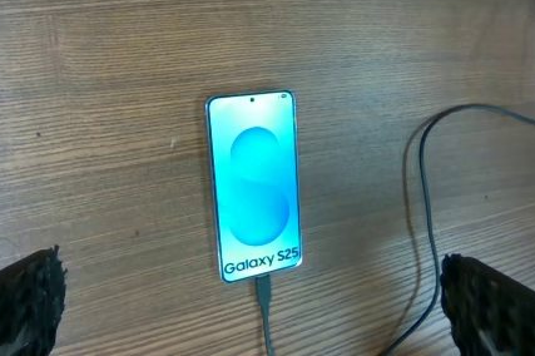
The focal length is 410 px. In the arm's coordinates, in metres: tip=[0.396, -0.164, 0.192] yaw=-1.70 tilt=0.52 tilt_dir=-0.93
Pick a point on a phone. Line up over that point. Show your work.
Phone: pixel (251, 118)
Going straight down, the gripper lands at: (146, 151)
Error right in the picture ≈ 0.076 m
Error up in the picture ≈ 0.023 m
Picture right, in the arm's axes = (cos(yaw), sin(yaw)) = (cos(-1.70), sin(-1.70)) = (-0.129, -0.992)
Picture up, in the arm's axes = (-sin(yaw), cos(yaw)) = (0.992, -0.129)
Move = error right · picture right + error up · picture up = 0.076 · (-0.129, -0.992) + 0.023 · (0.992, -0.129) = (0.013, -0.078) m
Goal = tip + move = (0.396, -0.164) + (0.013, -0.078) = (0.409, -0.242) m
Distance to move = √(0.013² + (-0.078)²) = 0.079 m
Lined up already (within 0.02 m)? 0.079 ≥ 0.02, so no
